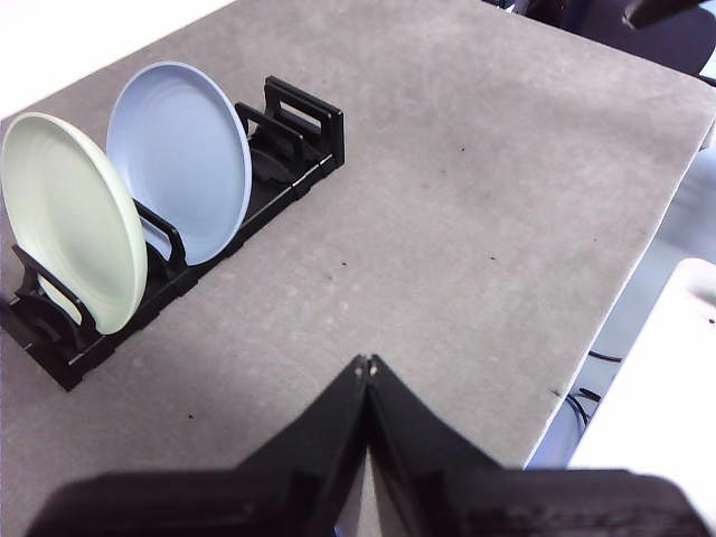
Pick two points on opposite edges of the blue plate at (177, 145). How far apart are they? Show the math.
True size ≈ 18.6 cm
Opposite edges: (127, 82), (241, 221)
Size in pixels = sqrt((241 - 127)^2 + (221 - 82)^2) = 180 px
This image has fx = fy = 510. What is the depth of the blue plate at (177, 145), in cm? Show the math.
Depth = focal length * true size / size in pixels = 510 * 18.6 / 180 = 52.7 cm
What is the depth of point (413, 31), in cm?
85.7
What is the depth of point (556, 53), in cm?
82.5
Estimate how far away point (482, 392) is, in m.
0.469
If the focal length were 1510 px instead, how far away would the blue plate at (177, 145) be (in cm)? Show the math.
Depth = focal length * true size / size in pixels = 1510 * 18.6 / 180 = 156.0 cm
